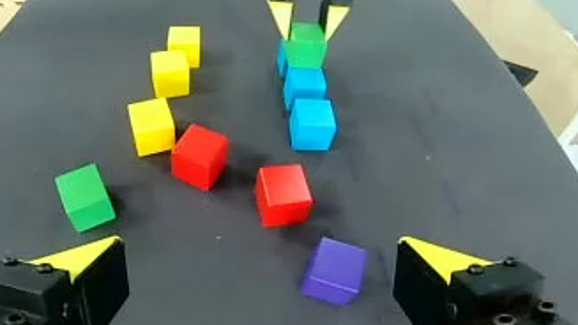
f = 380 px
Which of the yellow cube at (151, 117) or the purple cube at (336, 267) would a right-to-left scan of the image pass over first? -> The purple cube.
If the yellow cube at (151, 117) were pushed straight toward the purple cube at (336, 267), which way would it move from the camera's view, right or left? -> Right.
